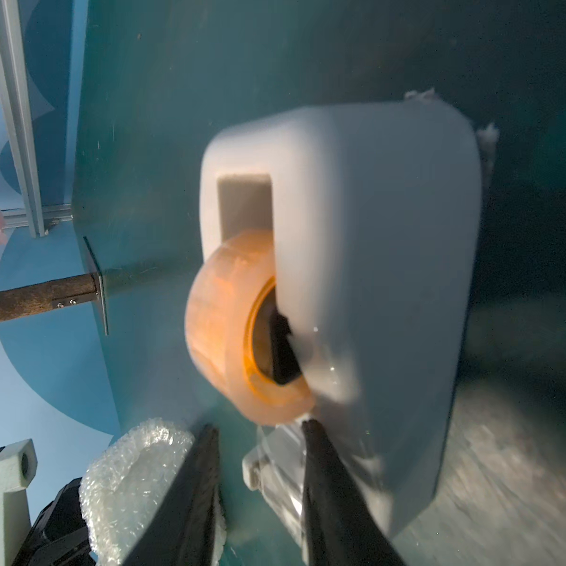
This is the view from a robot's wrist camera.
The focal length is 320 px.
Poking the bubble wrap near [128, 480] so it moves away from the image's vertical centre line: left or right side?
Right
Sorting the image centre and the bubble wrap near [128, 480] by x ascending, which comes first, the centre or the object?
The object
